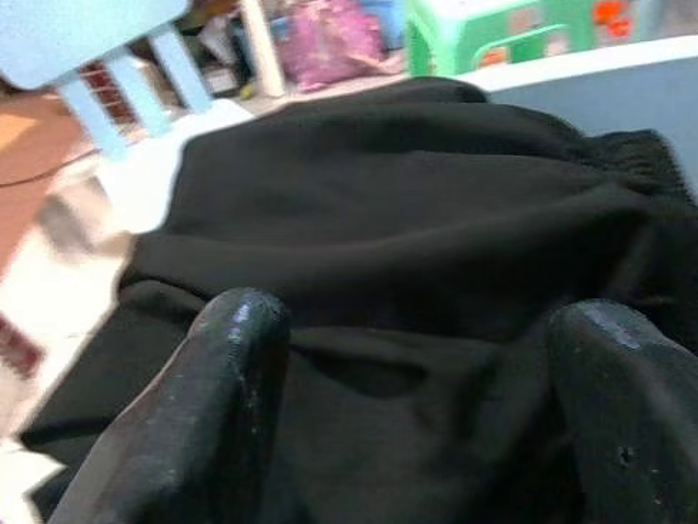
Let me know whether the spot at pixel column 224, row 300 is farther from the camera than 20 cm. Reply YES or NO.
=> NO
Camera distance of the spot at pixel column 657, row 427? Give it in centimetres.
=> 6.4 cm
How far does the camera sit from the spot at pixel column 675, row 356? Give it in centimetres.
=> 7.1 cm
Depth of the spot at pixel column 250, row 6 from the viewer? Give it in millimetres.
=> 1502 mm
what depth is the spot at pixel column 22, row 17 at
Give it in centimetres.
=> 93.3 cm
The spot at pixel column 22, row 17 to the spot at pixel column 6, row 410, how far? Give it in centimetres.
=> 66.2 cm
